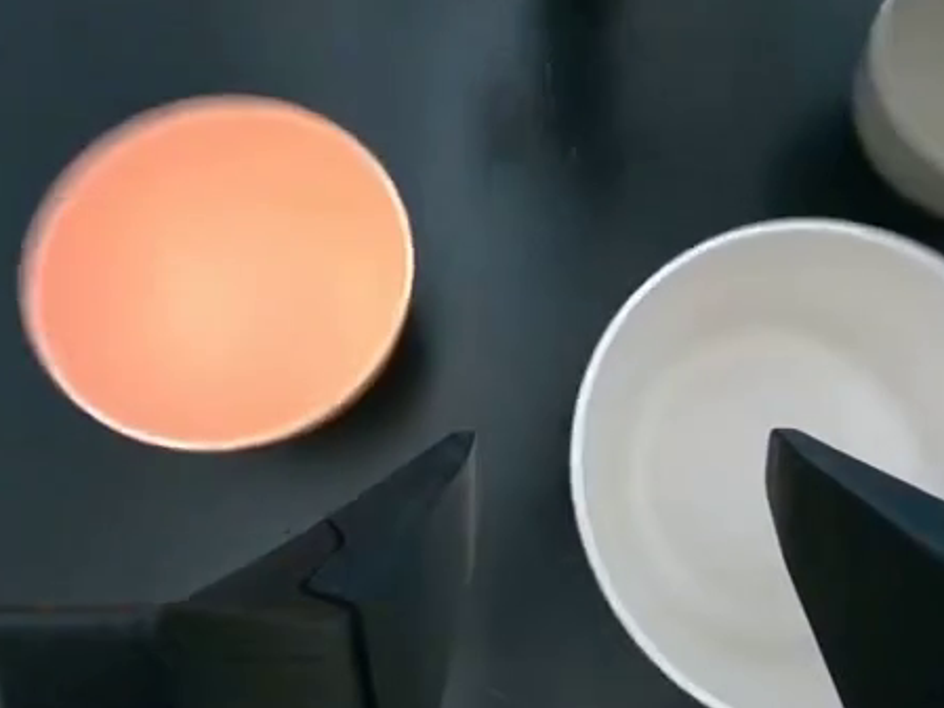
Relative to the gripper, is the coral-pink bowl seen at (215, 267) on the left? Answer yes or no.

Yes

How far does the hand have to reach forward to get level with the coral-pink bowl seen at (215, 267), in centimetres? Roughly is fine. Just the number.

23

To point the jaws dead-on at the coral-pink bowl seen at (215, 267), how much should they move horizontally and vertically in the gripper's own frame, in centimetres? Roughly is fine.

18 left, 2 down

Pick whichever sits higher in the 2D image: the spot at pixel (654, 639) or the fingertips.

The fingertips

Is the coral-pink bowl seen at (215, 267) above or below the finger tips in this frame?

Above

